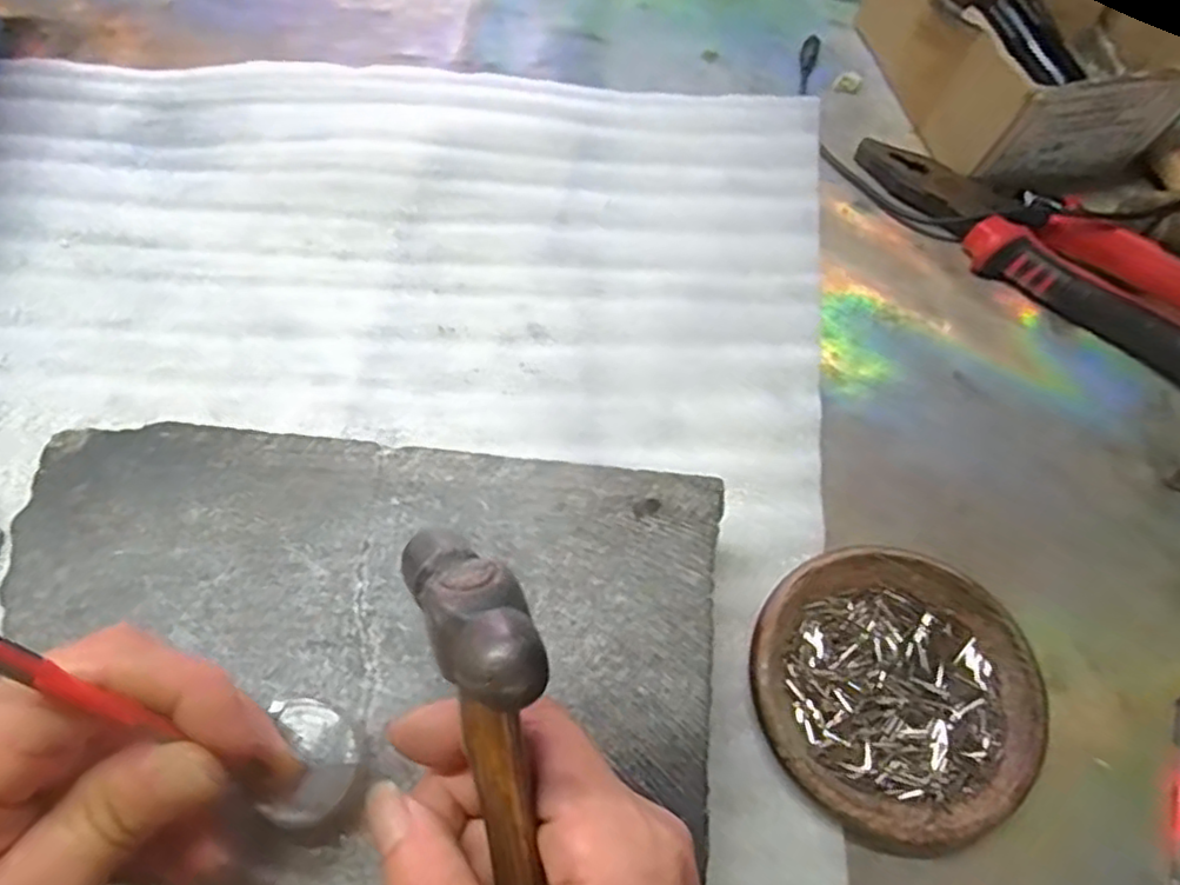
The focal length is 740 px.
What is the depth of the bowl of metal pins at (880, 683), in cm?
29.9
